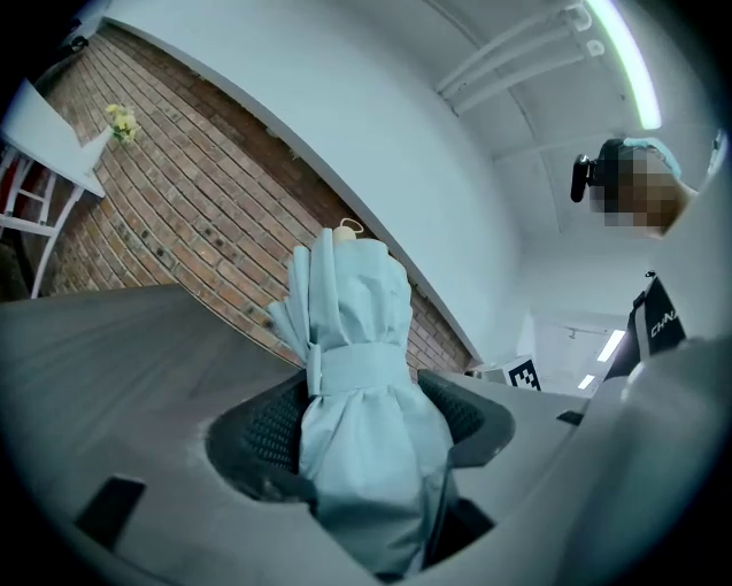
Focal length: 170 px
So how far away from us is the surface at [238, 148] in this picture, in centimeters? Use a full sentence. Measured from the camera, the surface at [238, 148] is 47.9 cm away.
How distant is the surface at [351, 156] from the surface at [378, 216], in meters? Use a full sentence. Taking depth into account, the surface at [378, 216] and the surface at [351, 156] are 0.270 m apart.
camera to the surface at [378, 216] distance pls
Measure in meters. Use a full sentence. The range from the camera to the surface at [378, 216] is 0.664 m.
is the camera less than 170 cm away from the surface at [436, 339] Yep.
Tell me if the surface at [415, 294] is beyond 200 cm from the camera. Nope.
